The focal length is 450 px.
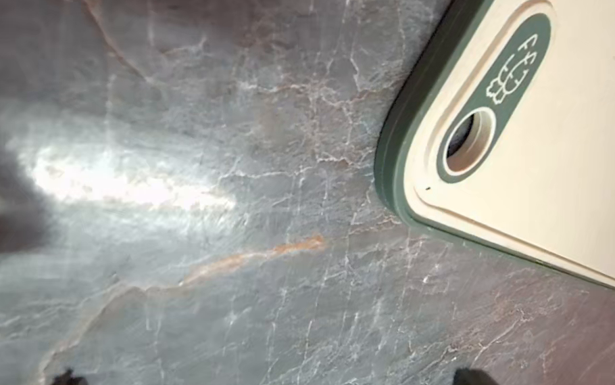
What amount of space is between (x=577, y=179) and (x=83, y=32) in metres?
0.254

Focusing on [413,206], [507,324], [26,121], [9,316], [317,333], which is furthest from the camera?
[507,324]

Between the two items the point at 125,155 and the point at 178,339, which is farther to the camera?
the point at 178,339

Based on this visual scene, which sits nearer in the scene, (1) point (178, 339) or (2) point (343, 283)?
(1) point (178, 339)

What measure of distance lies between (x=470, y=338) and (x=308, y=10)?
0.246 m

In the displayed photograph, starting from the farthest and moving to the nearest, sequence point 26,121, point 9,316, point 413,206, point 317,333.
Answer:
point 317,333, point 413,206, point 9,316, point 26,121

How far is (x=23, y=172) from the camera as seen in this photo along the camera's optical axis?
9.9cm

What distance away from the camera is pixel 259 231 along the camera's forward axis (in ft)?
0.495

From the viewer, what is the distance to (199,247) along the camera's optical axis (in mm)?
140

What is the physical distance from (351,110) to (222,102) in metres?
0.046

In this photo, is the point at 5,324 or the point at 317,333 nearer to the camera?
the point at 5,324

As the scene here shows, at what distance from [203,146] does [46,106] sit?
40 millimetres

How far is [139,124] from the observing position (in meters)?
0.108

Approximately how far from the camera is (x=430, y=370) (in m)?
0.292

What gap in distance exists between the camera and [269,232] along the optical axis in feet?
0.505

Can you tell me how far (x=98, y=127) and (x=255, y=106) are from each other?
0.042 meters

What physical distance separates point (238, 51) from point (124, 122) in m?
0.033

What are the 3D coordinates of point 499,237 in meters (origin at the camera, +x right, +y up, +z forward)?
(0.092, -0.019, 0.235)

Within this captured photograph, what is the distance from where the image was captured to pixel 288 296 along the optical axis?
177mm

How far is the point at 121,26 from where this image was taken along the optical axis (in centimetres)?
9.4

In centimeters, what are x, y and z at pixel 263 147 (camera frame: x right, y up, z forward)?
(-1.3, 1.3, 13.3)

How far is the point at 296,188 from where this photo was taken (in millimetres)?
150

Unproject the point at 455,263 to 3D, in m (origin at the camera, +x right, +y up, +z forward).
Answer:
(0.074, -0.032, 0.243)
